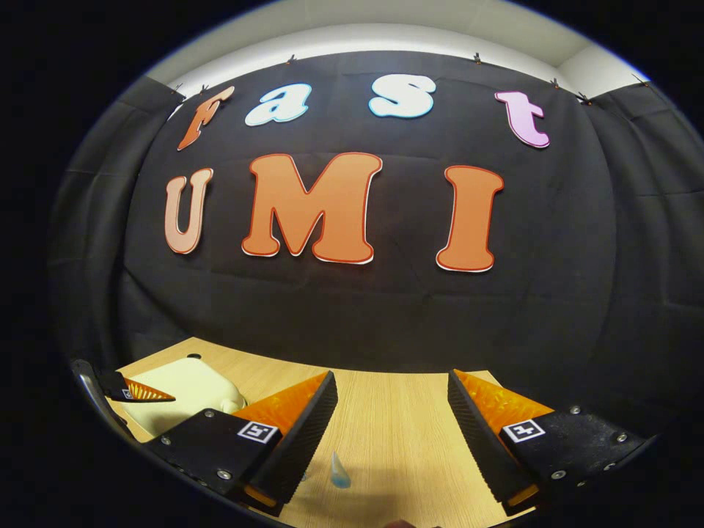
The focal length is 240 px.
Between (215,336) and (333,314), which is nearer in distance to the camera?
(333,314)

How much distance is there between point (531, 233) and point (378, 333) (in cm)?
51.2

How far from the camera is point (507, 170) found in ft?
1.574

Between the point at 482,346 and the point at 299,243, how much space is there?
1.920ft

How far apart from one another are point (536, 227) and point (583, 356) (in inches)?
23.15

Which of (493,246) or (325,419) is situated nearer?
(325,419)

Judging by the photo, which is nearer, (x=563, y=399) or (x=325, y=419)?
(x=325, y=419)

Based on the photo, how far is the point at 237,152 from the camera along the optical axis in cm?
59.7

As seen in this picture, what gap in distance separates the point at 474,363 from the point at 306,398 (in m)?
0.655

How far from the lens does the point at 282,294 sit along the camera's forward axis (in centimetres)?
60.7

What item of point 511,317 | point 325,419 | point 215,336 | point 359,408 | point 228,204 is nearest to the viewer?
point 325,419

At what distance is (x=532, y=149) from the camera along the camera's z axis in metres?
0.458

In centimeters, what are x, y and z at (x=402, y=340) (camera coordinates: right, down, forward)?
(13.1, 23.2, 58.8)

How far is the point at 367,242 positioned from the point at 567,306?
25.07 inches

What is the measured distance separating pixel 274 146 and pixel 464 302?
0.709 meters

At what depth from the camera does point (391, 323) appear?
0.579 m

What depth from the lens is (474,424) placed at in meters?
0.074

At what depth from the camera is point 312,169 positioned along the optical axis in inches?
21.81

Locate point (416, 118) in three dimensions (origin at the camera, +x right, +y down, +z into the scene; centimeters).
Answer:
(15.4, -44.9, 50.8)

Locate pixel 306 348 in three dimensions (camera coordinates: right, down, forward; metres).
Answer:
(-0.142, 0.277, 0.646)

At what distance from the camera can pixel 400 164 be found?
20.49 inches

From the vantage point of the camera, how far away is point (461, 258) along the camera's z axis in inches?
20.36

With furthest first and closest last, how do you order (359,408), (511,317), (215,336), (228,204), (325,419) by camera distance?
(215,336), (228,204), (511,317), (359,408), (325,419)
